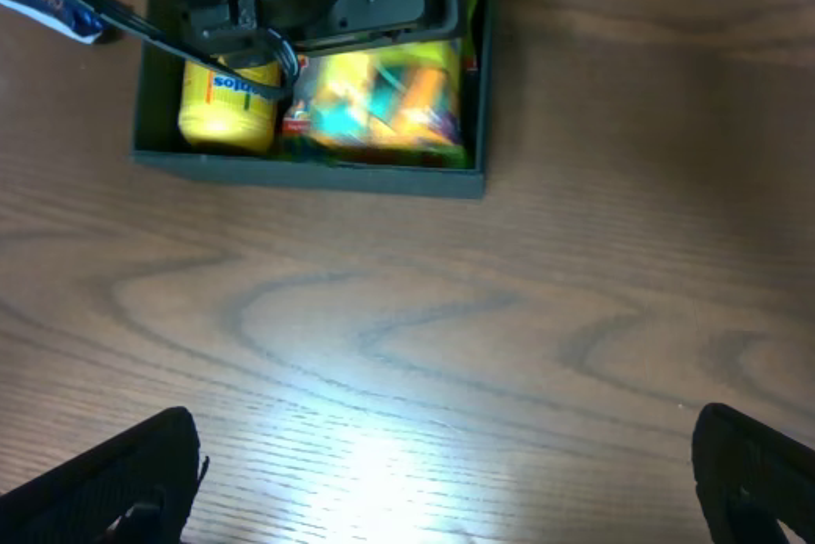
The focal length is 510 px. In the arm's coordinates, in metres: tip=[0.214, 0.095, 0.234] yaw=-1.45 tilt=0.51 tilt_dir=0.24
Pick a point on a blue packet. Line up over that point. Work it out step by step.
Blue packet: pixel (54, 10)
Going straight down, the gripper lands at: (463, 342)
Error right in the picture: about -0.284 m
Error up in the picture: about 0.225 m
Picture right, in the arm's axes = (cos(yaw), sin(yaw)) = (cos(-1.45), sin(-1.45)) = (0.121, -0.993)
Picture up, in the arm's axes = (-sin(yaw), cos(yaw)) = (0.993, 0.121)
Move = error right * picture right + error up * picture up = -0.284 * (0.121, -0.993) + 0.225 * (0.993, 0.121) = (0.189, 0.309) m
Target = tip + move = (0.214, 0.095) + (0.189, 0.309) = (0.403, 0.404) m
Length of the move = sqrt(0.189^2 + 0.309^2) = 0.362 m
Lined up already (within 0.02 m)? 0.362 >= 0.02, so no
